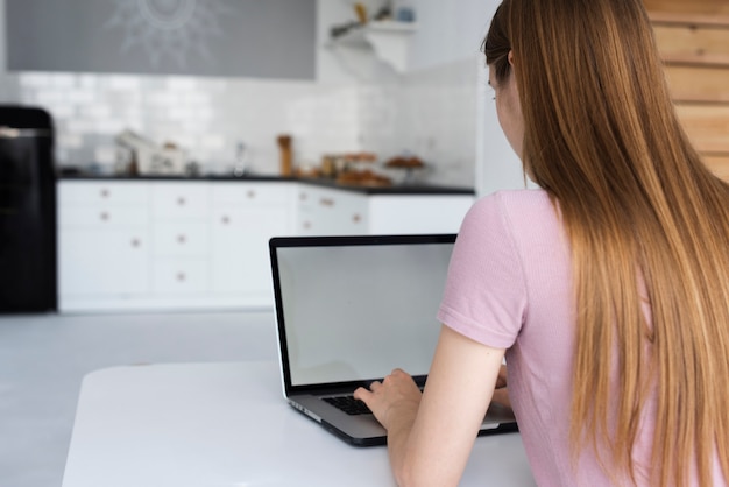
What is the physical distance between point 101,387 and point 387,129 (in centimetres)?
495

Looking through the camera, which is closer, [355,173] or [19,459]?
[19,459]

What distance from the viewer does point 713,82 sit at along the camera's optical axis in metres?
3.20

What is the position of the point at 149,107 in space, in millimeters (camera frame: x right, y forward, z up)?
(-1528, 6348, 965)

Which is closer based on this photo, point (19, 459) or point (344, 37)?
point (19, 459)

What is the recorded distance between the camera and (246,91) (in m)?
6.49

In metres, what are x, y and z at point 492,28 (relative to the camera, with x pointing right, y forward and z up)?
(0.15, 1.06, 0.25)

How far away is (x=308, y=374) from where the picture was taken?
4.57 feet

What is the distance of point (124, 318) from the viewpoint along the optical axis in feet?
18.5

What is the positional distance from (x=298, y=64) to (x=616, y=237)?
5.87 m

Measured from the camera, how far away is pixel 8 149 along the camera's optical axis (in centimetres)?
552

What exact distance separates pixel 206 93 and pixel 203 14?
566mm

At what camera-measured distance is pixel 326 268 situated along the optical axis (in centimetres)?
142

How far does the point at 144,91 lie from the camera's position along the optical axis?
6.34m

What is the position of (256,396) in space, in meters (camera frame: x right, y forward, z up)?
(-0.17, 1.39, -0.24)

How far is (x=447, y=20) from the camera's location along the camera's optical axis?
4.95 meters

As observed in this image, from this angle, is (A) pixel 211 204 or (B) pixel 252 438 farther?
(A) pixel 211 204

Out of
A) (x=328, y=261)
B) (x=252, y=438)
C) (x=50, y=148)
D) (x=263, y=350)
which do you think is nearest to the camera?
(x=252, y=438)

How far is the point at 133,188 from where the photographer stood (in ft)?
19.0

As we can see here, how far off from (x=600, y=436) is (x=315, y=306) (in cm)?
58

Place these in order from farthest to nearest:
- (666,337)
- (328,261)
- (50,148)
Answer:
1. (50,148)
2. (328,261)
3. (666,337)

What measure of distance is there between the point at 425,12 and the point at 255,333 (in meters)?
2.15

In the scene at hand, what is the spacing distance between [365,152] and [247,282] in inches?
53.4
